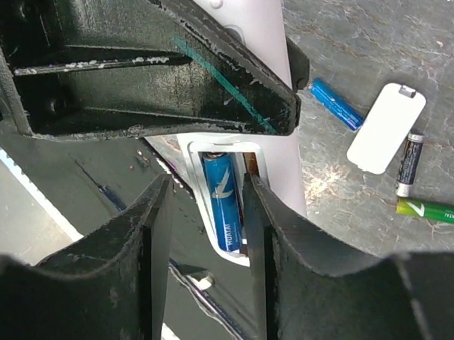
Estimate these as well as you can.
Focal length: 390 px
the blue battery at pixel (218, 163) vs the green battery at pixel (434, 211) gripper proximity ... the blue battery
